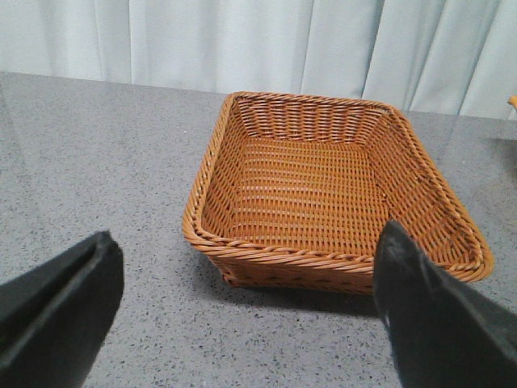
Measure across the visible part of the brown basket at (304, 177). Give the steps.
Physical size: about 24.2 cm
Edges: (193, 185), (460, 202)
Size in the image = sqrt((460 - 193)^2 + (202 - 185)^2) = 268 px
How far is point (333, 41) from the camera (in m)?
0.69
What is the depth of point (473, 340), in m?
0.07
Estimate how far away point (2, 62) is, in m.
0.73
